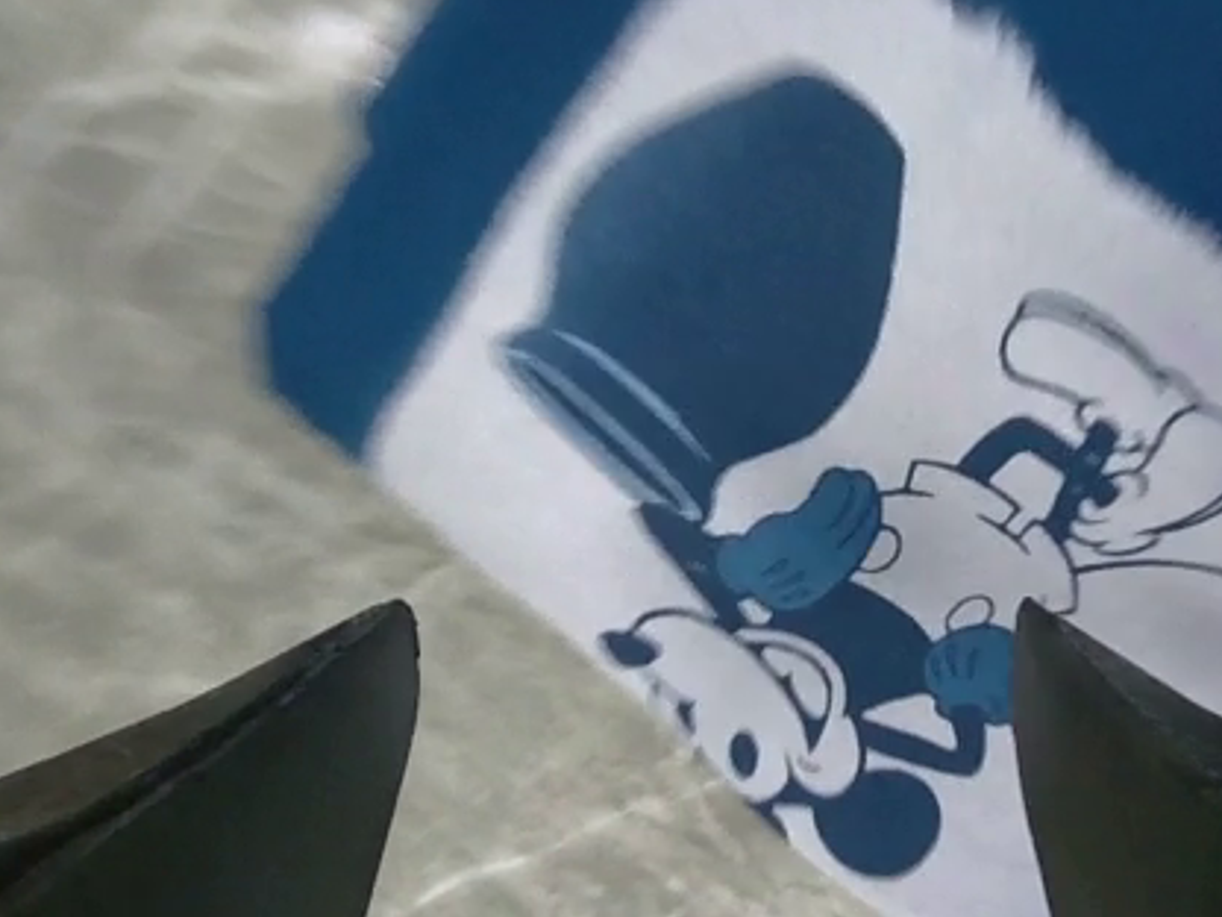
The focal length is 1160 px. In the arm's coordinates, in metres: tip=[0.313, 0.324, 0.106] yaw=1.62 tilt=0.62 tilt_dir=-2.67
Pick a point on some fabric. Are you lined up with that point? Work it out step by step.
Fabric: at (897, 218)
Spot straight below the gripper: (819, 496)
Offset right in the image ≈ 0.011 m
Offset up in the image ≈ 0.047 m
Image right, in the arm's axes = (cos(yaw), sin(yaw)) = (cos(1.62), sin(1.62)) = (-0.049, 0.999)
Image up, in the arm's axes = (-sin(yaw), cos(yaw)) = (-0.999, -0.049)
Move = offset right · image right + offset up · image up = 0.011 · (-0.049, 0.999) + 0.047 · (-0.999, -0.049) = (-0.047, 0.009) m
Target = tip + move = (0.313, 0.324) + (-0.047, 0.009) = (0.266, 0.333) m
Length of the move = √((-0.047)² + 0.009²) = 0.048 m
Lined up (within 0.02 m)? 0.048 ≥ 0.02, so no
